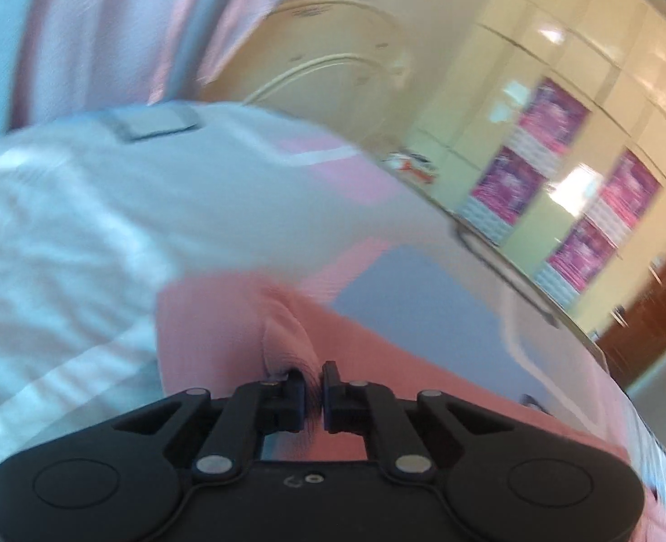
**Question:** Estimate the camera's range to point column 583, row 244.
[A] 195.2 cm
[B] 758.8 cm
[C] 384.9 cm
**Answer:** [A]

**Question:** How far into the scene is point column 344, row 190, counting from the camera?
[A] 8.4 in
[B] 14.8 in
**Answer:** [B]

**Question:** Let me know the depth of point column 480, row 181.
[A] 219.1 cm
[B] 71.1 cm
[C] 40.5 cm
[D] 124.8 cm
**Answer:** [A]

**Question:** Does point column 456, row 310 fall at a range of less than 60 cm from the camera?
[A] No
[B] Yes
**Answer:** [B]

